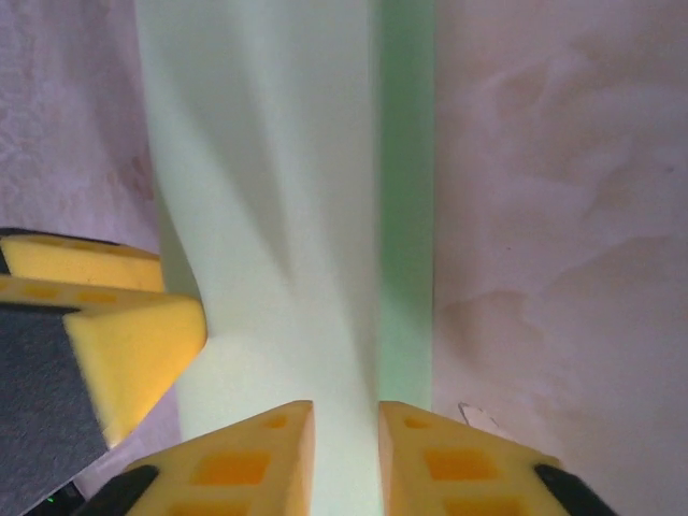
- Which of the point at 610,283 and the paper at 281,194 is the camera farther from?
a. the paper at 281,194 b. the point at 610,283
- a.
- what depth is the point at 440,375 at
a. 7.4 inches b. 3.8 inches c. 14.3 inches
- b.
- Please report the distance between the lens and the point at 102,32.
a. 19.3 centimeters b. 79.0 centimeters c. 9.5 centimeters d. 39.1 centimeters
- a.
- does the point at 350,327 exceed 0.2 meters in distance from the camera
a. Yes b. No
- b.
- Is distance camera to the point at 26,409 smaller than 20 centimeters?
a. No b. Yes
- b.
